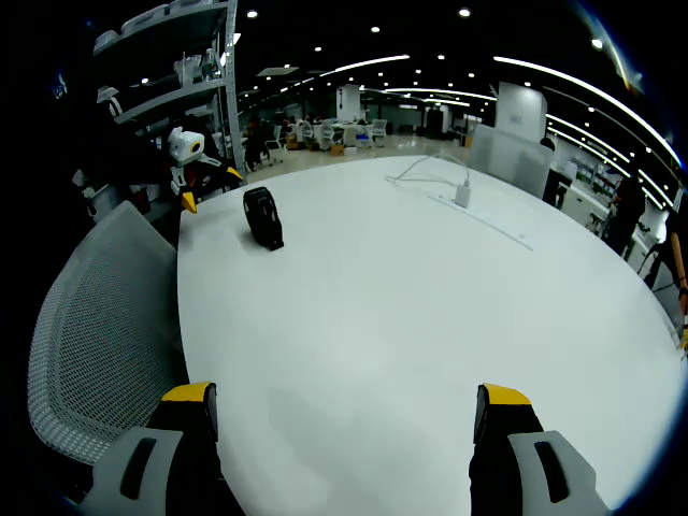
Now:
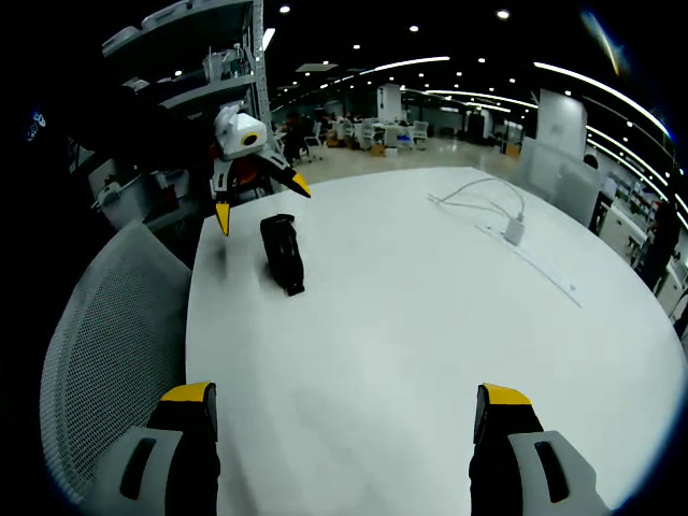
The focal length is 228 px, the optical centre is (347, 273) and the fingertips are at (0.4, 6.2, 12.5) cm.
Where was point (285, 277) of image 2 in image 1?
[266, 237]
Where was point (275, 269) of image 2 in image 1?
[257, 231]
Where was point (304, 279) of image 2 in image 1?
[283, 238]
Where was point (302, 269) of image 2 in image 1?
[281, 230]
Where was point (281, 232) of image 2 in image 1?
[263, 198]
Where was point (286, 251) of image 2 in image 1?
[268, 212]
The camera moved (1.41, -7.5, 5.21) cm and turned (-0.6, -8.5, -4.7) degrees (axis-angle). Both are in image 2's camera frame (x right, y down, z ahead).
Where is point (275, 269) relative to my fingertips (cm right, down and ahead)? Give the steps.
Match in image 1: (257, 231)
Lens distortion: too large to triangulate
Depth by eye ≈ 30.6 cm
Right of the camera ≈ -10.0 cm
Down from the camera ≈ -0.6 cm
From the fingertips = (right, down, depth) - fingertips = (-10.0, -0.6, 30.6) - (0.4, 6.2, 12.5) = (-10.4, -6.8, 18.1) cm
Between the fingers? no
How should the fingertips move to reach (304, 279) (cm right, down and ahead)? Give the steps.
Match in image 1: (283, 238)
Lens distortion: small
With the camera's turn undone = (283, 238) rotated by (0.6, 8.5, 4.7) degrees = (321, 233)
Parallax in y = 233 - 279 = -46 px
Pixels from centre = 233 - 273 = -40 px
Depth = (focal length × move down - pixels from centre × move ahead) / parallax = (228 × (-7.5) - (-40) × 5.21) / (-46) = (-1710 - (-208.4)) / (-46) = -1501.6 / (-46) = 32.6 cm
Right of the camera ≈ -6.2 cm
Down from the camera ≈ 1.0 cm
From the fingertips = (right, down, depth) - fingertips = (-6.2, 1.0, 32.6) - (0.4, 6.2, 12.5) = (-6.6, -5.2, 20.1) cm
Between the fingers? no
